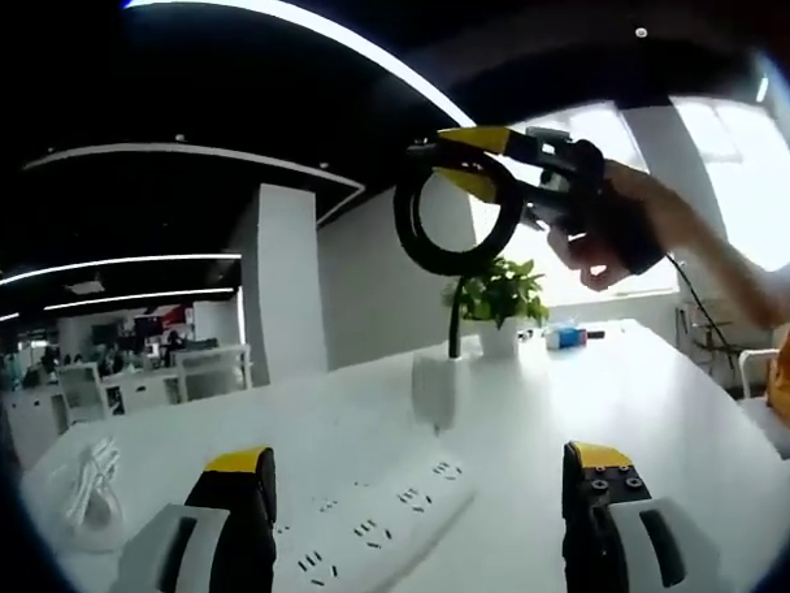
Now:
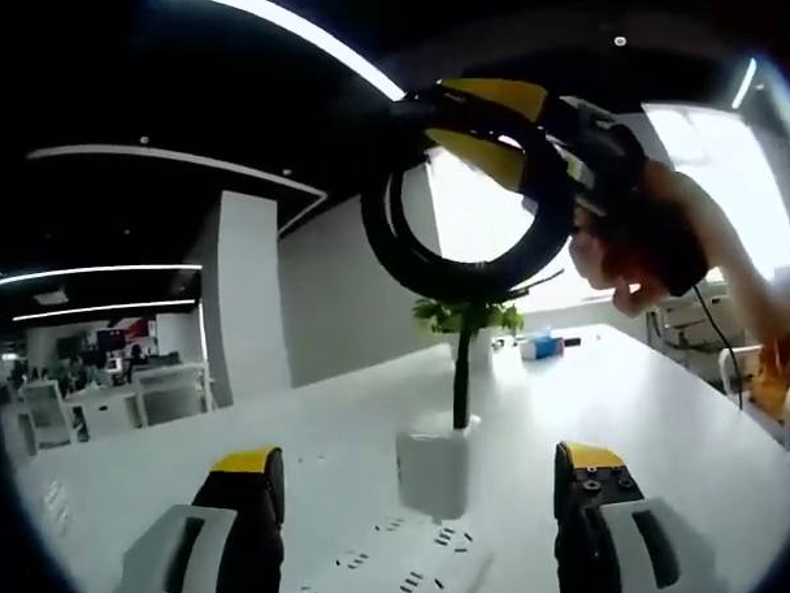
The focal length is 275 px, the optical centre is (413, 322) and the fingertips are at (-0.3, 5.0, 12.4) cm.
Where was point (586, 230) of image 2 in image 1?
[555, 227]
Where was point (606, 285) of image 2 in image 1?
[574, 269]
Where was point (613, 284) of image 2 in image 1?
[579, 267]
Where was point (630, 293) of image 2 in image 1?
[593, 274]
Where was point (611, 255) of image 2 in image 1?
[578, 246]
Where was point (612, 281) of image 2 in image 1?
[578, 265]
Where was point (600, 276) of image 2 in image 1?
[569, 262]
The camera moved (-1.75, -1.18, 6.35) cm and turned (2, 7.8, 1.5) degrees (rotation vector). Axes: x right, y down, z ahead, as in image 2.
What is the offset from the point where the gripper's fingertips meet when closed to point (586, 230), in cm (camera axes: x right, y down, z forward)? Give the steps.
Same point in image 1: (555, 227)
Lens distortion: too large to triangulate
Depth by eye ≈ 13.2 cm
Right of the camera ≈ 10.2 cm
Down from the camera ≈ -5.4 cm
Offset = (right, down, depth) − fingertips = (10.2, -5.4, 13.2) − (-0.3, 5.0, 12.4) = (10.5, -10.4, 0.8) cm
Between the fingers? no
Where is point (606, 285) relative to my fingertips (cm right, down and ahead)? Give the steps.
Same point in image 1: (574, 269)
Lens distortion: too large to triangulate
Depth by eye ≈ 14.0 cm
Right of the camera ≈ 12.0 cm
Down from the camera ≈ -2.3 cm
Offset = (right, down, depth) − fingertips = (12.0, -2.3, 14.0) − (-0.3, 5.0, 12.4) = (12.3, -7.3, 1.6) cm
Between the fingers? no
